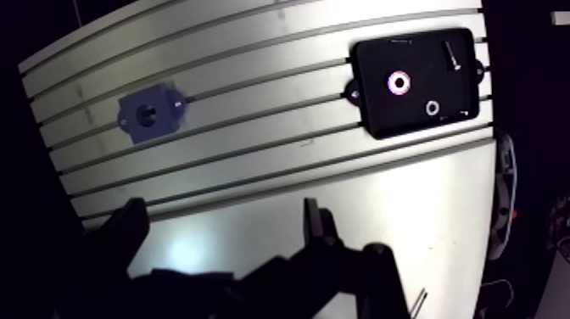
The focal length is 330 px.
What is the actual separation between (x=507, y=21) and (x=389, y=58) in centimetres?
138.1

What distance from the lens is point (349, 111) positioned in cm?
47.8

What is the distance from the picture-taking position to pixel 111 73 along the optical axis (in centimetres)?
44.4

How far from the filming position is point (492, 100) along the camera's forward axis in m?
0.475

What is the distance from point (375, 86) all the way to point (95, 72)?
43.7cm

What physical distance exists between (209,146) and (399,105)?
0.301 metres

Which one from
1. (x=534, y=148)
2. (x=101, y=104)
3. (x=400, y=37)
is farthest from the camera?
(x=534, y=148)

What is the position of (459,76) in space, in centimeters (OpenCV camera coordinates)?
(28.6, -14.7, 45.2)

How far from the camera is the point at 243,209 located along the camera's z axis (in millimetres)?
526

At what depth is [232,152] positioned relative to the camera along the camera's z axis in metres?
0.505

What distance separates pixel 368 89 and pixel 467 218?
0.325 meters

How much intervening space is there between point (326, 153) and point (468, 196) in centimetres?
28.6

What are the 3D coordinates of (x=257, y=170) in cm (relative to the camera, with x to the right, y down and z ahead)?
(-3.8, 0.3, 51.2)

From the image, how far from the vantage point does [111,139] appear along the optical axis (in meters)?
0.486

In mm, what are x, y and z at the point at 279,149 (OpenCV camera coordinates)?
(-3, -29, 500)

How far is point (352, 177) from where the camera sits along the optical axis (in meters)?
0.512

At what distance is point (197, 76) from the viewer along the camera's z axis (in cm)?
45.3

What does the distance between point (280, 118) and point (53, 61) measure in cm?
40.0

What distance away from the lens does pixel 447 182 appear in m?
0.517

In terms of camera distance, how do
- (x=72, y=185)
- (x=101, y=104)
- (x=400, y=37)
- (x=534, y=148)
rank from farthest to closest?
1. (x=534, y=148)
2. (x=72, y=185)
3. (x=101, y=104)
4. (x=400, y=37)

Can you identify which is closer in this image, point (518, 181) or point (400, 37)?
point (400, 37)

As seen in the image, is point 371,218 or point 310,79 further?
point 371,218

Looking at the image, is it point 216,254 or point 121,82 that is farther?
point 216,254
